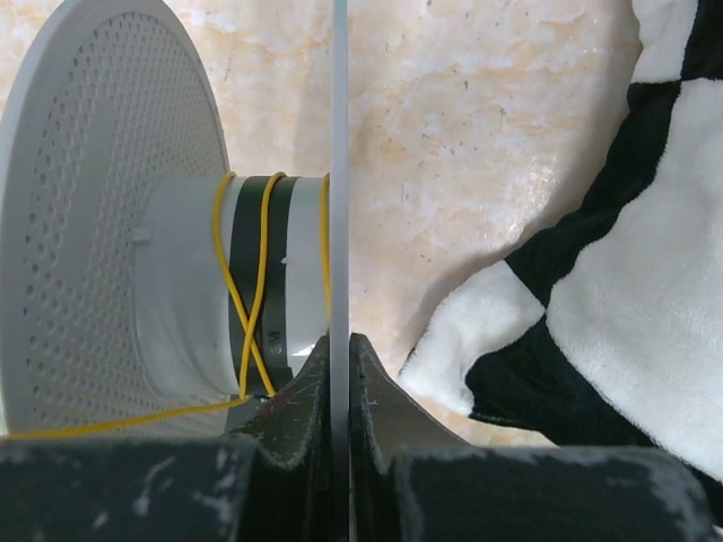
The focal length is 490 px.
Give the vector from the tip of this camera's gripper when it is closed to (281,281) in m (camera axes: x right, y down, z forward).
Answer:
(-0.021, -0.018, 0.010)

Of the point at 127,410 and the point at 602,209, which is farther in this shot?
the point at 602,209

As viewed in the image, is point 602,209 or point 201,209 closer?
point 201,209

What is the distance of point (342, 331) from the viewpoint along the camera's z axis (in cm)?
11.1

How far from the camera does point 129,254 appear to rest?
14.7 cm

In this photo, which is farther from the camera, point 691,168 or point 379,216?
point 379,216

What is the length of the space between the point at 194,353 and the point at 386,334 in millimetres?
219

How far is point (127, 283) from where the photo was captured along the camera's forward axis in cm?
14.4

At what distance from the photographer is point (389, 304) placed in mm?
360

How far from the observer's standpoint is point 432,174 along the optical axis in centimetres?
33.2

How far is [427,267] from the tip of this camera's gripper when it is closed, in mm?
208

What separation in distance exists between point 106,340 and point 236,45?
262 mm

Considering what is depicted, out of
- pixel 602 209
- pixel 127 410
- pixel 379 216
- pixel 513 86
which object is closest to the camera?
pixel 127 410

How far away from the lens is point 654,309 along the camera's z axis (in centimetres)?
21.1

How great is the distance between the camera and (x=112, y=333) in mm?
135

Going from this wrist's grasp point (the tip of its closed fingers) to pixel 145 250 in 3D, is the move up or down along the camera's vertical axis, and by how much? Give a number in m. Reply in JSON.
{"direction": "up", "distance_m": 0.028}

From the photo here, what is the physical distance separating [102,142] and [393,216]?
231 mm

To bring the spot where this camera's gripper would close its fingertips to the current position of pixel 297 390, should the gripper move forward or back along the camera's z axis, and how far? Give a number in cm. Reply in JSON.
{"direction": "back", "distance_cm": 5.2}

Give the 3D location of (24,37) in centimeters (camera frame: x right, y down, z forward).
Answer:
(-24.4, -16.9, 34.8)

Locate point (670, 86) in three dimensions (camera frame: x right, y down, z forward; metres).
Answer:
(0.157, -0.094, 0.248)

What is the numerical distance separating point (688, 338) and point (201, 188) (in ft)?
0.65

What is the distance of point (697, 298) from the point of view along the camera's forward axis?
7.68 inches

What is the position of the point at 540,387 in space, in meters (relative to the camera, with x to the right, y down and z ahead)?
(0.094, 0.062, 0.256)

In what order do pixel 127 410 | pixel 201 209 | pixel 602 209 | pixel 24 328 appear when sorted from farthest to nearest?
pixel 602 209, pixel 201 209, pixel 127 410, pixel 24 328

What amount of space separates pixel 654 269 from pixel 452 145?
0.504 ft

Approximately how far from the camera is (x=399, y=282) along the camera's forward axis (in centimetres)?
35.4

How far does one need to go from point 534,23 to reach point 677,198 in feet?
0.48
